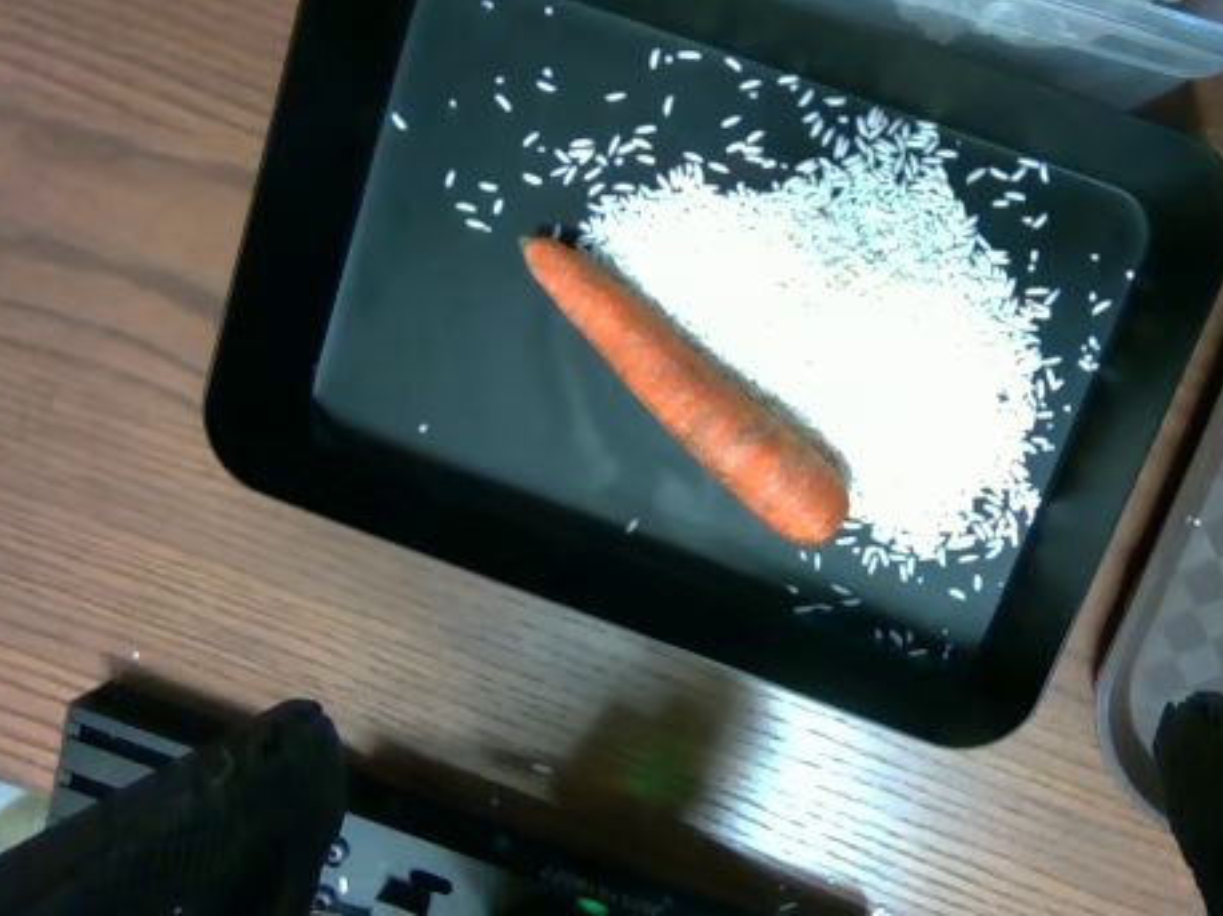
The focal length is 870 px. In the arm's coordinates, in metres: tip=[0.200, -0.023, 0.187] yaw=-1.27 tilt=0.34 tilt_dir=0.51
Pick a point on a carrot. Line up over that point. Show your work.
Carrot: pixel (765, 460)
Where the gripper would land: (781, 477)
Offset right in the picture ≈ -0.006 m
Offset up in the picture ≈ 0.006 m
Picture right, in the arm's axes = (cos(yaw), sin(yaw)) = (cos(-1.27), sin(-1.27)) = (0.296, -0.955)
Picture up, in the arm's axes = (-sin(yaw), cos(yaw)) = (0.955, 0.296)
Move = offset right * picture right + offset up * picture up = -0.006 * (0.296, -0.955) + 0.006 * (0.955, 0.296) = (0.004, 0.008) m
Goal = tip + move = (0.200, -0.023) + (0.004, 0.008) = (0.204, -0.015) m
Length of the move = sqrt(0.004^2 + 0.008^2) = 0.009 m
Lined up before moving (within 0.02 m)? 0.009 < 0.02, so yes
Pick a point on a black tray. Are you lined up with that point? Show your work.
Black tray: pixel (319, 439)
Where the gripper would land: (781, 477)
Offset right in the picture ≈ -0.163 m
Offset up in the picture ≈ 0.007 m
Picture right, in the arm's axes = (cos(yaw), sin(yaw)) = (cos(-1.27), sin(-1.27)) = (0.296, -0.955)
Picture up, in the arm's axes = (-sin(yaw), cos(yaw)) = (0.955, 0.296)
Move = offset right * picture right + offset up * picture up = -0.163 * (0.296, -0.955) + 0.007 * (0.955, 0.296) = (-0.042, 0.158) m
Goal = tip + move = (0.200, -0.023) + (-0.042, 0.158) = (0.158, 0.135) m
Length of the move = sqrt((-0.042)^2 + 0.158^2) = 0.163 m
Lined up (within 0.02 m)? 0.163 >= 0.02, so no
